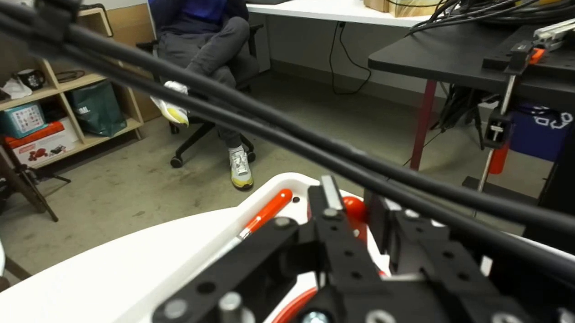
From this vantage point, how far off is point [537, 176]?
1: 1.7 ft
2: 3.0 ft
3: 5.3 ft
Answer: 3: 5.3 ft
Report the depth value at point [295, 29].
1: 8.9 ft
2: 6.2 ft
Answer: 1: 8.9 ft
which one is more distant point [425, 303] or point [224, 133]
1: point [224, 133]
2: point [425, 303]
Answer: 1: point [224, 133]
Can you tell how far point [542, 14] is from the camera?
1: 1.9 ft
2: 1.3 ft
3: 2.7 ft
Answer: 1: 1.9 ft
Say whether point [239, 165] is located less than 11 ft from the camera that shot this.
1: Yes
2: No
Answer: 1: Yes
